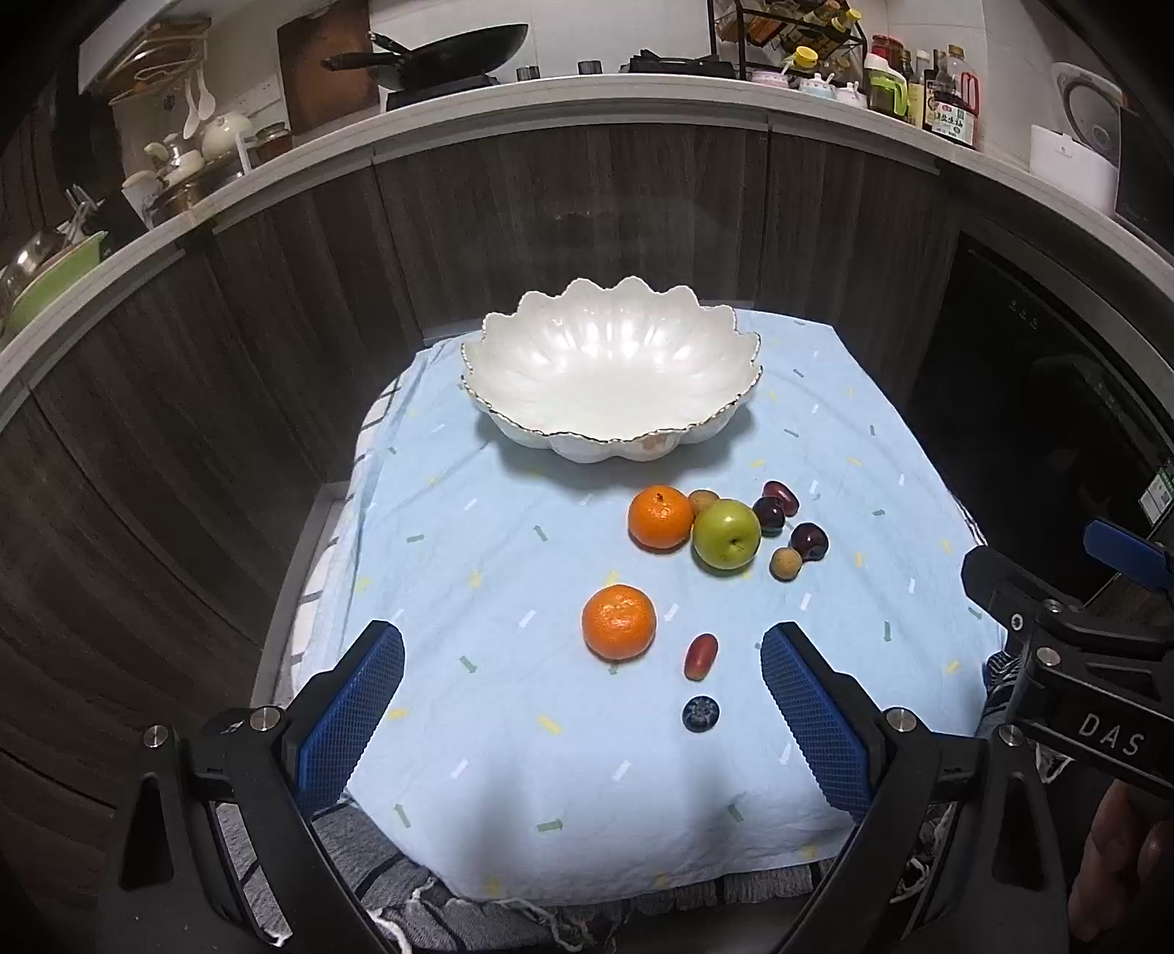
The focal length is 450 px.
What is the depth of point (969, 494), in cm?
62.1
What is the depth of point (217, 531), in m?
0.608
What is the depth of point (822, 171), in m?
0.492
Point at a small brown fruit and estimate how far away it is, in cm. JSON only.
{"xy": [784, 563], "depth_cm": 29.0}
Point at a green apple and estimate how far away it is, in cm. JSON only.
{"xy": [727, 532], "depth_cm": 28.4}
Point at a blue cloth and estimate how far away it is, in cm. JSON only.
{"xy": [469, 588], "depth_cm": 31.1}
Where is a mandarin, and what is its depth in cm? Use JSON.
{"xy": [617, 621], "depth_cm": 25.4}
